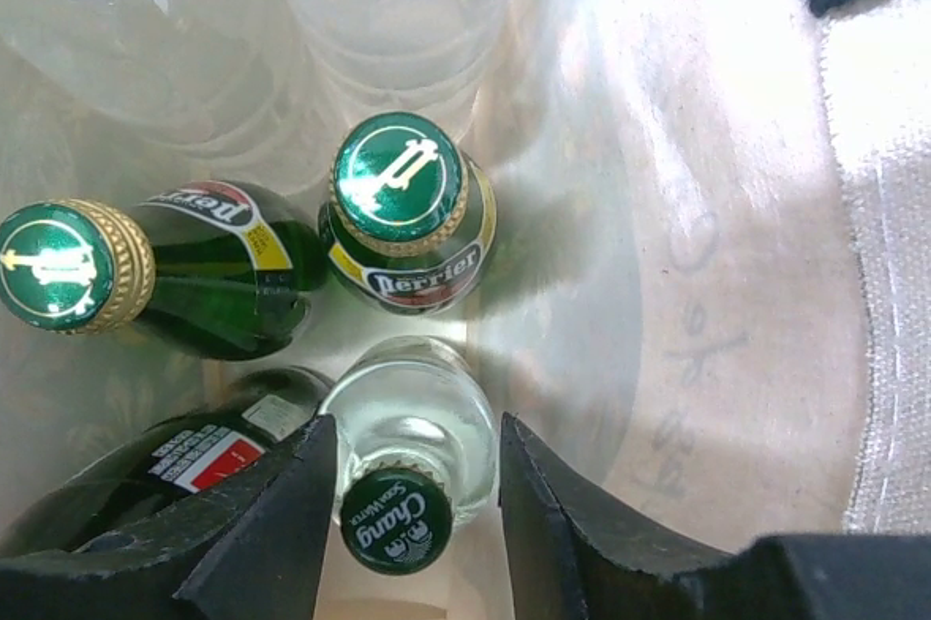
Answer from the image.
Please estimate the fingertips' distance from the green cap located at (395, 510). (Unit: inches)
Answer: That's about 0.7 inches.
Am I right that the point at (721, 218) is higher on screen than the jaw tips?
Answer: Yes.
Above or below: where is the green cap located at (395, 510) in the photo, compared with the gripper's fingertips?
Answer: The green cap located at (395, 510) appears below the gripper's fingertips in the photo.
